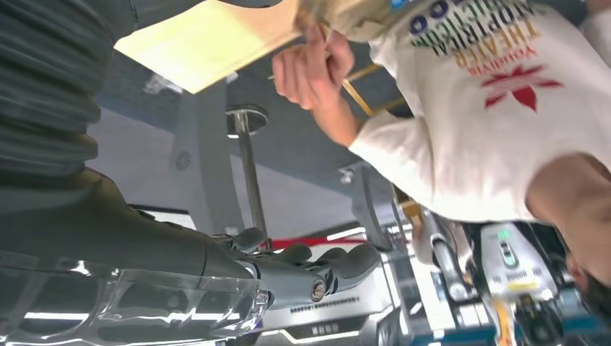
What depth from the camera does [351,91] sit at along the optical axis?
2174 mm

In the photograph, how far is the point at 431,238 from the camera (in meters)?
1.85

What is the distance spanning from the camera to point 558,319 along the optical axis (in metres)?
1.52

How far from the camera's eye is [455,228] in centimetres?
186.7
